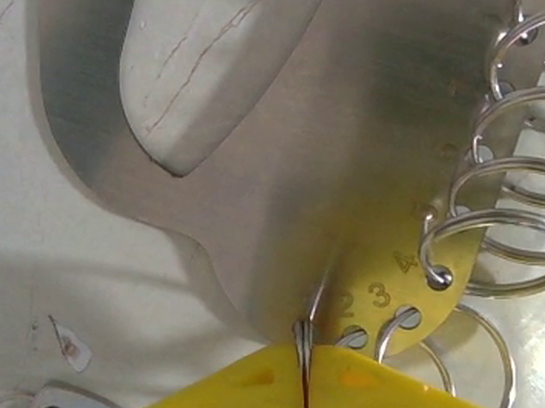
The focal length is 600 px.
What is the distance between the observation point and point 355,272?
101 millimetres

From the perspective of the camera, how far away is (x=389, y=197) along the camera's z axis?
9.7 cm

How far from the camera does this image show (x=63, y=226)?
0.110 m

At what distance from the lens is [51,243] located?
111 mm

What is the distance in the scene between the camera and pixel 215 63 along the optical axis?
9.8 centimetres

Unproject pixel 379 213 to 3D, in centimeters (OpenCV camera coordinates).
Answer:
(1.8, 0.2, 9.8)

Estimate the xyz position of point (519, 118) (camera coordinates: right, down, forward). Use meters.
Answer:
(0.038, -0.013, 0.089)

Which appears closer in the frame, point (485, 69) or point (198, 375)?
point (485, 69)

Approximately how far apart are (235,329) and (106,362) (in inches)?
1.02

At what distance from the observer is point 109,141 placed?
0.343ft

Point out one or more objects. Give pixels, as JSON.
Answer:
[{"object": "keyring", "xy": [438, 278]}]

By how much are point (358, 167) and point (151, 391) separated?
0.186 feet

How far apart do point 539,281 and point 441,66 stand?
38 millimetres

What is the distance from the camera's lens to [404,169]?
96mm

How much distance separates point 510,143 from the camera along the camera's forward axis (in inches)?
3.57

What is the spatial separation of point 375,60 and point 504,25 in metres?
0.020
